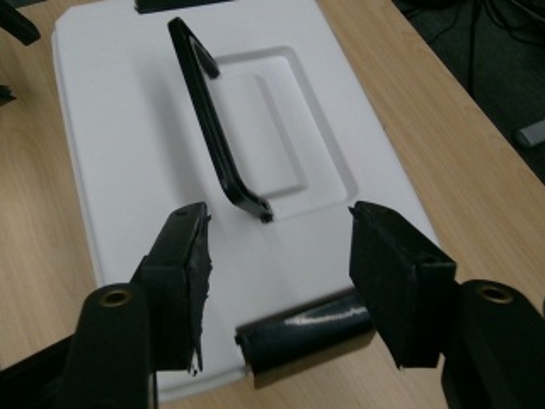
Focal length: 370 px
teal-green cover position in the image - No teal-green cover visible.
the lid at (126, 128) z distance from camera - 20.7 cm.
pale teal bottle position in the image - Not visible.
